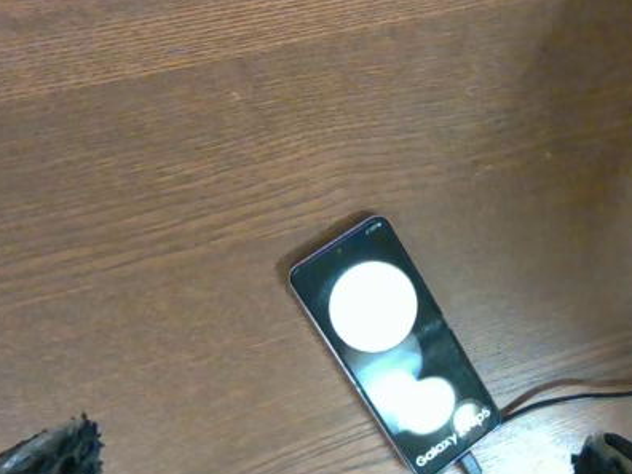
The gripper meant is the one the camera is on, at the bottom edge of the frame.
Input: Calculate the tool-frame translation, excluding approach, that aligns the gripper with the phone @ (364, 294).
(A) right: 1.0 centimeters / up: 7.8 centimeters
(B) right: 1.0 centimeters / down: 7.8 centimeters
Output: (B) right: 1.0 centimeters / down: 7.8 centimeters
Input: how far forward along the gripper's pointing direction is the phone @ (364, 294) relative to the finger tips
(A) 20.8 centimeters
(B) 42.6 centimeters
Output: (A) 20.8 centimeters
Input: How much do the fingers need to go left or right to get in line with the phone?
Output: right: 1.0 centimeters
